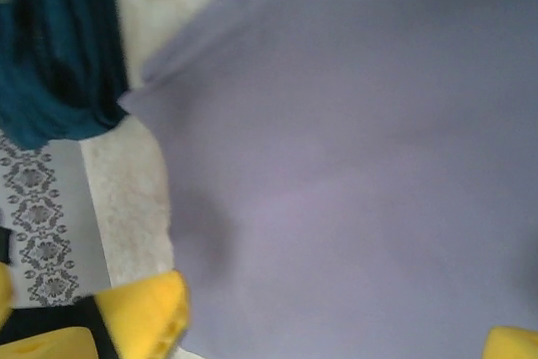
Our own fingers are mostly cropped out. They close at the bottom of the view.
To be in line with the lavender-grey skirt at x=388, y=184, the fingertips should slide 4.3 cm right.
The end effector points straight at the denim skirt at x=47, y=53 after shifting 22.3 cm left and 3.5 cm up.
In the end effector's frame, the lavender-grey skirt at x=388, y=184's up/down displacement from the approach line is 0.5 cm up.
The denim skirt at x=47, y=53 lies at roughly 36.3 cm from the camera.
